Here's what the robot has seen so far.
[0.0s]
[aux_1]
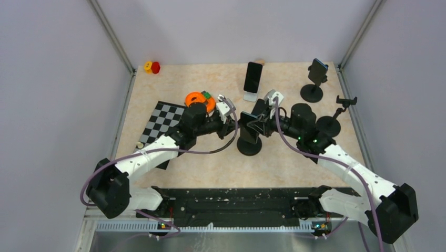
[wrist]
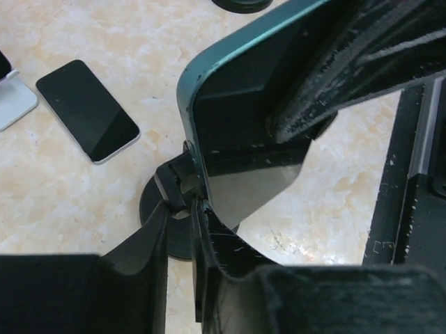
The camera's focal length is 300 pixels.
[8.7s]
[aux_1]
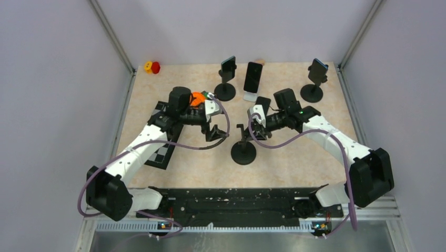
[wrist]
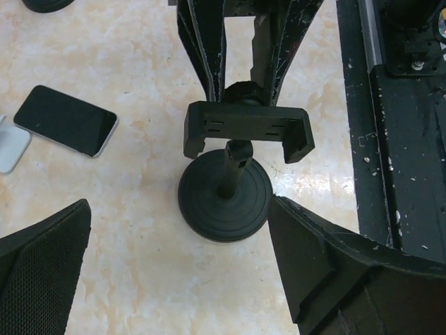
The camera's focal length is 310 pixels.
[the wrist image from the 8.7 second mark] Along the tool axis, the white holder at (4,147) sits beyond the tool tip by 210 millimetres.
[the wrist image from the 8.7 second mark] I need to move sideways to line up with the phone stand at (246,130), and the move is 38 millimetres to the right.
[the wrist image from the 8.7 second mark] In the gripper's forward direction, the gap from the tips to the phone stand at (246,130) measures 53 millimetres.
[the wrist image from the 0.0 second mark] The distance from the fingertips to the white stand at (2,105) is 335 millimetres.
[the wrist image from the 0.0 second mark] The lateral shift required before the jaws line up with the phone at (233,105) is 15 millimetres to the right.
